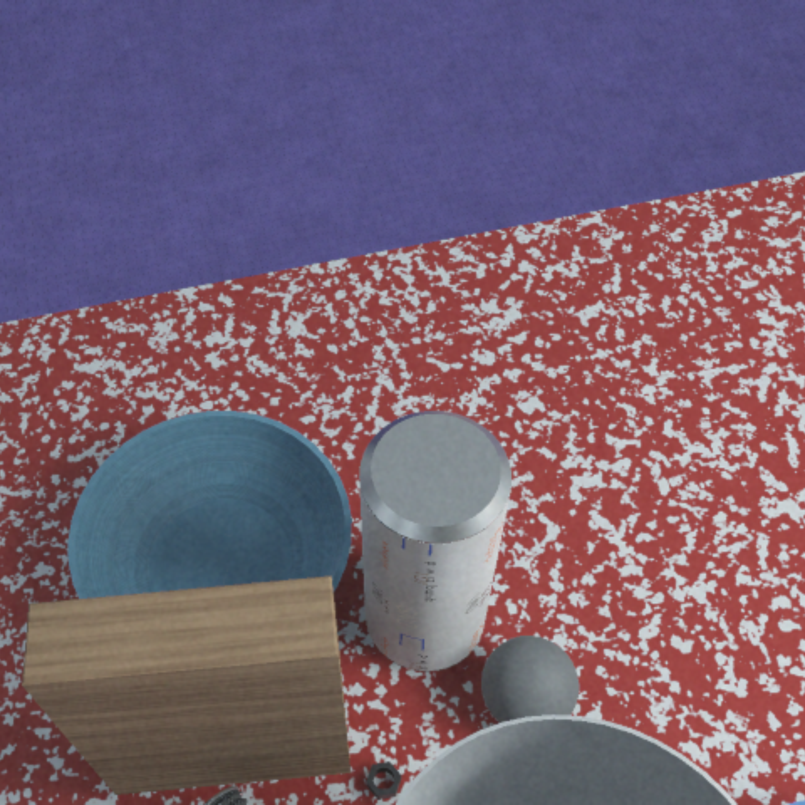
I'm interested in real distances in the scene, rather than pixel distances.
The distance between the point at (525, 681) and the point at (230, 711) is 13 centimeters.
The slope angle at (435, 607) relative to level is 90 degrees.
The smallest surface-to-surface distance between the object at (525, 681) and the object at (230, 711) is 6 centimeters.
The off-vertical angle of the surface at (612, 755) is 0 degrees.
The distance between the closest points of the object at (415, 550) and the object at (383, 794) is 4 centimeters.
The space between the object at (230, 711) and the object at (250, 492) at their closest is 1 centimeter.
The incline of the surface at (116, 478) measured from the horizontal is 65 degrees.
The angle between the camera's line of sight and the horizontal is 56 degrees.
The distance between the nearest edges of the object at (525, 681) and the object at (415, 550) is 1 centimeter.
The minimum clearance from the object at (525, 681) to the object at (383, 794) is 4 centimeters.
